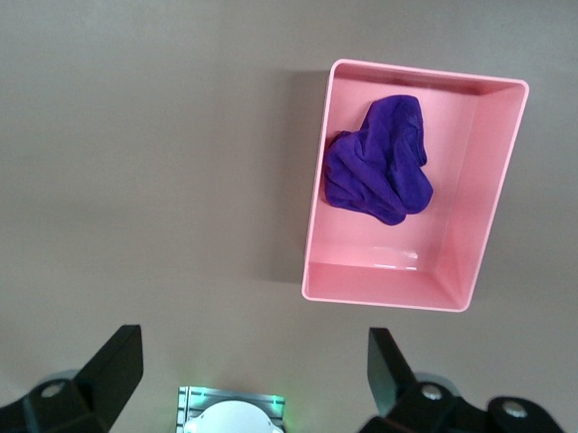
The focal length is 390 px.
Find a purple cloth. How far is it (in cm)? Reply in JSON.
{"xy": [378, 161], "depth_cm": 54.7}
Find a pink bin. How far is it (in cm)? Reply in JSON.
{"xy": [481, 205], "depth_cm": 52.8}
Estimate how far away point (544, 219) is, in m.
0.614
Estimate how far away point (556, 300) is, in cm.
65.8
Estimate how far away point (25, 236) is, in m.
0.612
